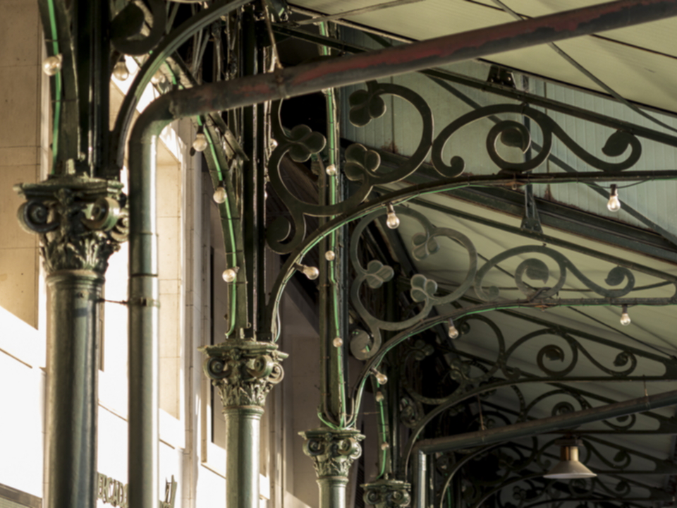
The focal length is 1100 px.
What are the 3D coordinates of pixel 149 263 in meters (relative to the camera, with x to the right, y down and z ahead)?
(-0.70, 0.04, 4.10)

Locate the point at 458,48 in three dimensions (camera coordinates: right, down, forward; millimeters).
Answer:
(405, -697, 3726)

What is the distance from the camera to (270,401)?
13.5 metres

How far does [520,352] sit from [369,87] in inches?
344

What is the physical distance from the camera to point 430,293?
9044mm

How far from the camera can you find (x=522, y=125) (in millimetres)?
7107

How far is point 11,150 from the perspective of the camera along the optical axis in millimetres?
6701

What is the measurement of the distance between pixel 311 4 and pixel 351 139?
2360 mm

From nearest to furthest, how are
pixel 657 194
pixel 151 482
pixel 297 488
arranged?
1. pixel 151 482
2. pixel 657 194
3. pixel 297 488

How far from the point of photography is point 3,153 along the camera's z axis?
6.71 metres

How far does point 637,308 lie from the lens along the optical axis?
36.5ft

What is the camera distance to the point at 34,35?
22.6ft

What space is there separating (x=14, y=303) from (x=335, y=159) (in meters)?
2.78

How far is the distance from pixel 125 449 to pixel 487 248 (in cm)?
462

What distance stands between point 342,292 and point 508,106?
207cm

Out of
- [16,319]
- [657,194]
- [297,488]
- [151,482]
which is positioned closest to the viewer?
[151,482]

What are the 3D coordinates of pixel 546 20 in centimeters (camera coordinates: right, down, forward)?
(69, -78, 364)

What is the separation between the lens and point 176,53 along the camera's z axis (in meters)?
5.04

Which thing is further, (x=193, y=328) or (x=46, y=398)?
(x=193, y=328)

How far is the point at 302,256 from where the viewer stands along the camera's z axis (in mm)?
6711

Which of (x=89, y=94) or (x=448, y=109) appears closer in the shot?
(x=89, y=94)

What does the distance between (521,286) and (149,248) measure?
17.5 feet

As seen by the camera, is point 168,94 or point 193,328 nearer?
point 168,94
